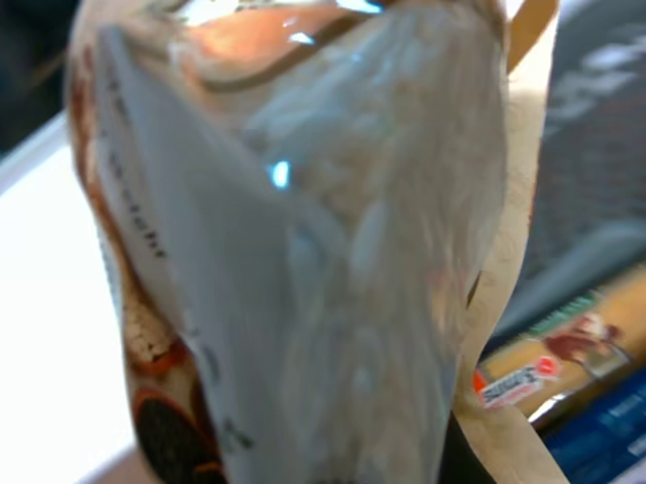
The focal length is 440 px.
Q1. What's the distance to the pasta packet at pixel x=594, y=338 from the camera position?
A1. About 0.389 m.

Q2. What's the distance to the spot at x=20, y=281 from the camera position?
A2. About 0.437 m.

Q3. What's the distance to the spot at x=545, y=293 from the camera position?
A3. About 0.446 m.

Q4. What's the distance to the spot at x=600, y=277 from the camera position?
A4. About 0.427 m.

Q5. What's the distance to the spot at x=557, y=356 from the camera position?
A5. About 0.395 m.

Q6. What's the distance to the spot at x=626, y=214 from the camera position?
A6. About 0.437 m.

